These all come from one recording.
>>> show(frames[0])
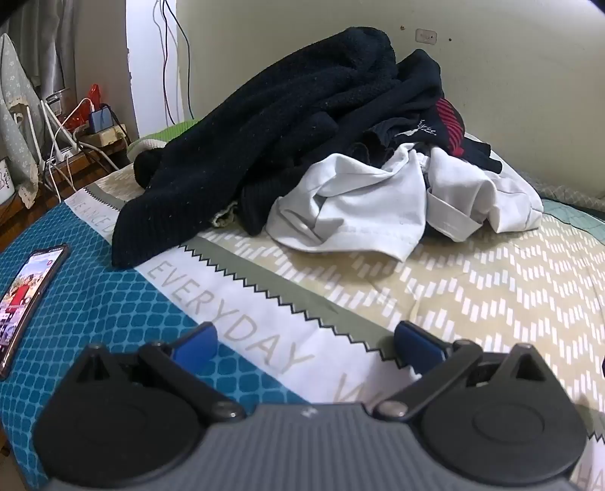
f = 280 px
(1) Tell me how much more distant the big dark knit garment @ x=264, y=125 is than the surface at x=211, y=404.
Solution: 12.6 centimetres
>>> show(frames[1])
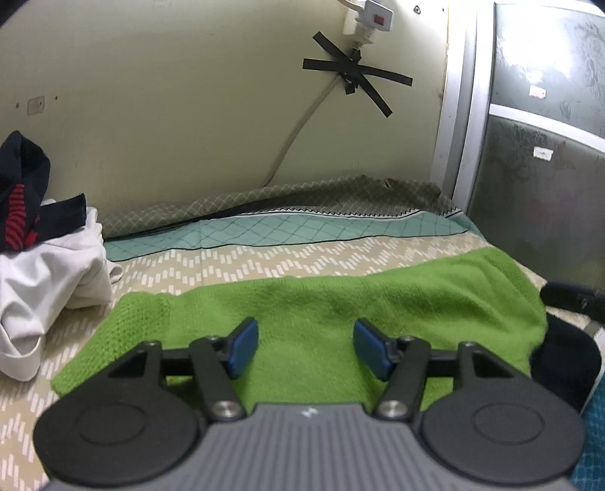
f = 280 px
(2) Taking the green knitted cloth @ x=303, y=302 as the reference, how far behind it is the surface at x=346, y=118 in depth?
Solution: 28.0 centimetres
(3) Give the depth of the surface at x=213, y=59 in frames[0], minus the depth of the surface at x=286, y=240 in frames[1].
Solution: 8.9 centimetres
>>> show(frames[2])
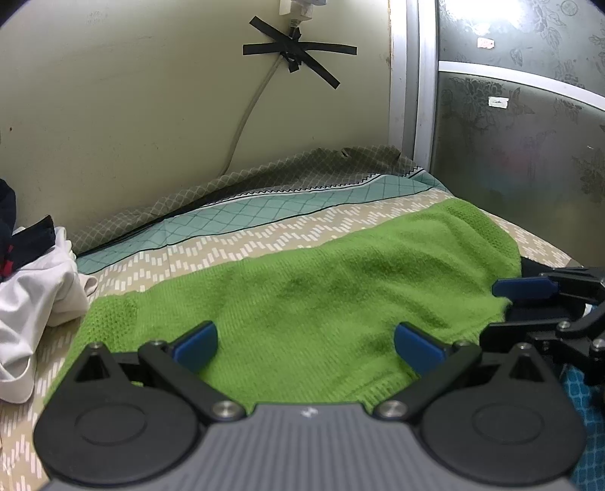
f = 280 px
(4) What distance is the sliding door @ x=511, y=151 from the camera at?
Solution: 38.9 centimetres
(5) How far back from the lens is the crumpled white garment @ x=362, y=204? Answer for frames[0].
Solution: 19.3 centimetres
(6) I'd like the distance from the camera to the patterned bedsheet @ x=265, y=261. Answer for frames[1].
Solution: 29.9 centimetres
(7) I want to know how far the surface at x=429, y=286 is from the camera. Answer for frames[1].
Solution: 19.0 centimetres
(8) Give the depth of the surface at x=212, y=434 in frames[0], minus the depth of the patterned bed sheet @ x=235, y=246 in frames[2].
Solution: -25.0 centimetres
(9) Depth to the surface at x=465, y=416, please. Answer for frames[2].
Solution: 4.9 centimetres
